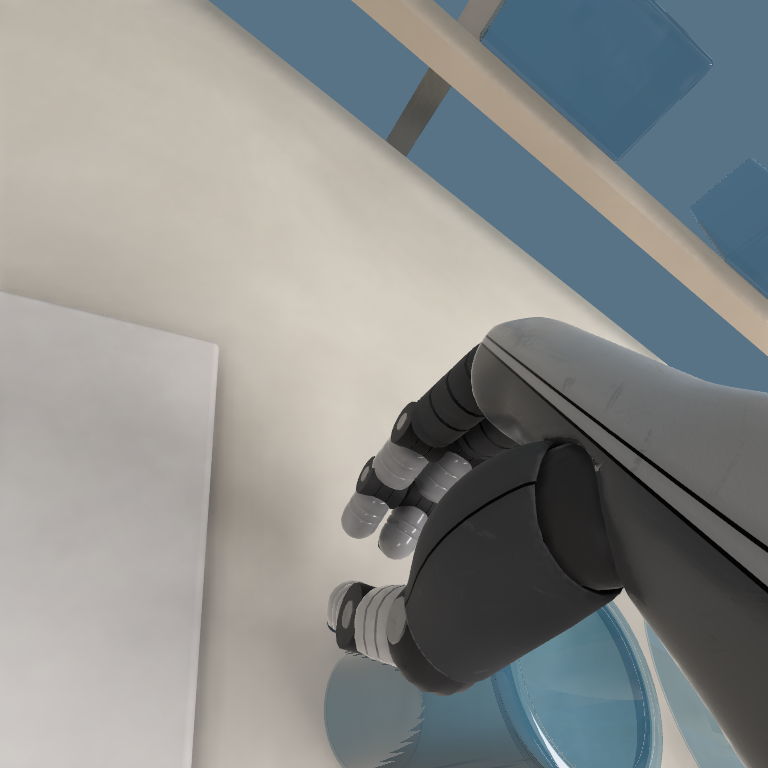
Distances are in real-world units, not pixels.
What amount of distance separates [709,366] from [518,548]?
1.260 metres

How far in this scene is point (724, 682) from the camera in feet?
0.224

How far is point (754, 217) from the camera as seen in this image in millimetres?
889

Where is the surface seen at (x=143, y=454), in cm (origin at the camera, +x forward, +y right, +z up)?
(23.7, -12.3, -3.6)

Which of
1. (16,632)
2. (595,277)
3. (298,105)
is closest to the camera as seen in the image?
(16,632)

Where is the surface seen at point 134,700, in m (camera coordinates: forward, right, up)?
(0.182, -0.098, -0.124)

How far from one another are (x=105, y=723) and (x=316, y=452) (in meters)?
0.178

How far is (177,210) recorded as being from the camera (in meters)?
0.385

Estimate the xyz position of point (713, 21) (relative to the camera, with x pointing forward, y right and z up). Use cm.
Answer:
(73.1, 52.0, 57.2)

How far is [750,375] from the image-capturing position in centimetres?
109.8

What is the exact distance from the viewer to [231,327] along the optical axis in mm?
345

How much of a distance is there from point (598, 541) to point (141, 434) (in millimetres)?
227

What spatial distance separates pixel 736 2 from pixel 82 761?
1114 mm

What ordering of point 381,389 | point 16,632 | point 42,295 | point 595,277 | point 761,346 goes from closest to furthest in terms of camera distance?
point 16,632 < point 42,295 < point 381,389 < point 761,346 < point 595,277

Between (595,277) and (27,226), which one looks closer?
(27,226)

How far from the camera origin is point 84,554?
20.0 cm

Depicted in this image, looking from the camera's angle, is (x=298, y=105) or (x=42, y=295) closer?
(x=42, y=295)

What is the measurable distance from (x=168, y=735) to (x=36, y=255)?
0.280 m

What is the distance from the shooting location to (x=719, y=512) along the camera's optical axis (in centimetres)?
7.1

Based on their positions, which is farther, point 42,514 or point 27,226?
point 27,226

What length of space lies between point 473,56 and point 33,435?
2.246 feet

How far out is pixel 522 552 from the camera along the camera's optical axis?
0.098m

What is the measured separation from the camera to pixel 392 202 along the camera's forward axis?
2.027ft
